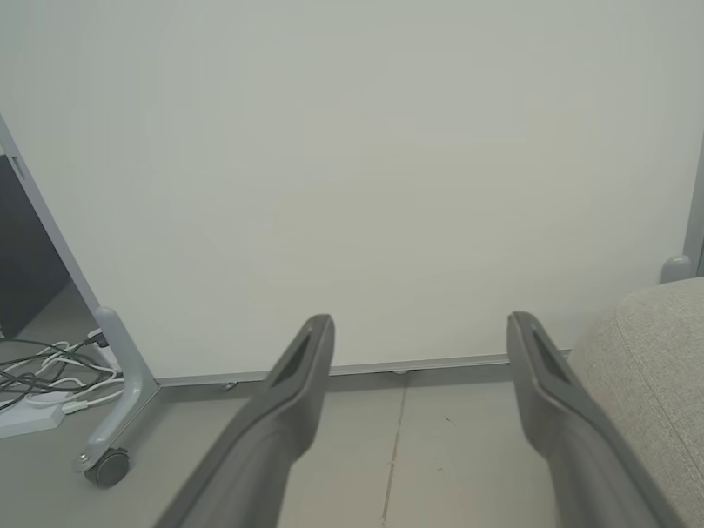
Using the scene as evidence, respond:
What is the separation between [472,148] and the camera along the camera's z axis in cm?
57.5

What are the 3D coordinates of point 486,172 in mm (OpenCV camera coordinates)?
(188, -128, 585)

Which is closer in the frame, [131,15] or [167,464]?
[131,15]

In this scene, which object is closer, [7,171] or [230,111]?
[230,111]

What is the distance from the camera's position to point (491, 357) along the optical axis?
724mm

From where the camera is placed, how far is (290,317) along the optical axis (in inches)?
29.55

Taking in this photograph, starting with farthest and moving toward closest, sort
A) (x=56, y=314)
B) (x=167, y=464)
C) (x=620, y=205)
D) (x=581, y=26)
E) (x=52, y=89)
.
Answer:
(x=56, y=314), (x=167, y=464), (x=52, y=89), (x=620, y=205), (x=581, y=26)

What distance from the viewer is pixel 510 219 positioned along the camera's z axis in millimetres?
609

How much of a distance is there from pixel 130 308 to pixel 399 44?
0.62 meters

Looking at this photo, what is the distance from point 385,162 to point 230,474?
56.8cm

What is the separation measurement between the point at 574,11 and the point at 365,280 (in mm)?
457

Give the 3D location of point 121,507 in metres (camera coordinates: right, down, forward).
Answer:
(-0.365, 0.388, 0.705)

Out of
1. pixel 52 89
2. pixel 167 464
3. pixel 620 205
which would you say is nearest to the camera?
pixel 620 205

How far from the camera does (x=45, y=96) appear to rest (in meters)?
0.65

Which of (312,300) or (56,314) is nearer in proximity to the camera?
(312,300)

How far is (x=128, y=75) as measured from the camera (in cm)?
61.4

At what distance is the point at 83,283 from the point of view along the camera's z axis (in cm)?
79.0

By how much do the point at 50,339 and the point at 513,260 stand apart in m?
1.32

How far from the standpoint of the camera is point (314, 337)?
0.10 metres

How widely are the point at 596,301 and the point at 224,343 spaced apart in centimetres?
64.8

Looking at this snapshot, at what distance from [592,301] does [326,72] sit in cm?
52.1

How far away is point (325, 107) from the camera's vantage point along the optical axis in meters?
0.59

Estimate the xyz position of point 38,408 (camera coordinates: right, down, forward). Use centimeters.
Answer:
(-65.6, 30.7, 96.9)
